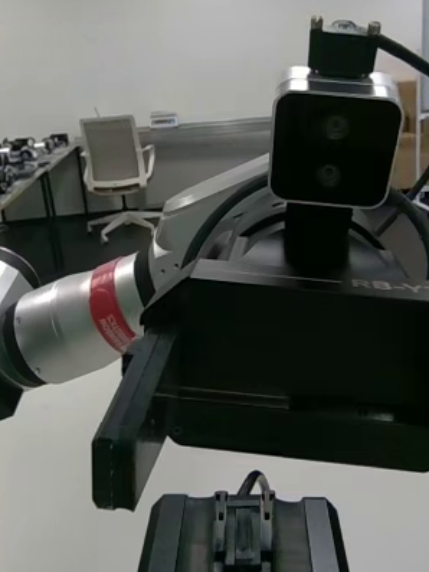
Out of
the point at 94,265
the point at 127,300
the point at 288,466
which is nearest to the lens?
the point at 127,300

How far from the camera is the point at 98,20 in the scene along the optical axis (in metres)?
4.69

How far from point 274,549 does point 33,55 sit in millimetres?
5313

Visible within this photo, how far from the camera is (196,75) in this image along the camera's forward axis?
16.017ft

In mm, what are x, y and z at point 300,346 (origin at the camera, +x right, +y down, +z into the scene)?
(29, 20, 194)

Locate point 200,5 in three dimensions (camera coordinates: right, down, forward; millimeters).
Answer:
(-121, -2415, 4692)

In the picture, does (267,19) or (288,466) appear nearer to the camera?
(288,466)

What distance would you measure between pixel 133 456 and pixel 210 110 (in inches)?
201.08

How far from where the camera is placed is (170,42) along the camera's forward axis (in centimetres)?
477.6

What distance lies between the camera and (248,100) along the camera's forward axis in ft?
16.32

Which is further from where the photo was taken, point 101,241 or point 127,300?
point 101,241

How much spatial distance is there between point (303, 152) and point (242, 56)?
5.07m

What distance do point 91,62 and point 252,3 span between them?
1.49 m

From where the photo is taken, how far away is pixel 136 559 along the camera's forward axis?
63.2cm

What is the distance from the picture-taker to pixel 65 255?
14.080 ft

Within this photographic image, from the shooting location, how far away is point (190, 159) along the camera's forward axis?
16.780 ft

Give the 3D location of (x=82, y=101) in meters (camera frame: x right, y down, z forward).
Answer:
(-1.149, -1.612, 4.901)

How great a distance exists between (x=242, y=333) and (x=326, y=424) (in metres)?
0.04

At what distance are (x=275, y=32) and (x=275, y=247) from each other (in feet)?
16.72

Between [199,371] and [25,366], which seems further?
[25,366]

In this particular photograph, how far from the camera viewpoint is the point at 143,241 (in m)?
4.46

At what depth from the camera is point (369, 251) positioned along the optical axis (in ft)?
0.74

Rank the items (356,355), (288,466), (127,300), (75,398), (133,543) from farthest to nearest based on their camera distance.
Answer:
(75,398)
(288,466)
(133,543)
(127,300)
(356,355)
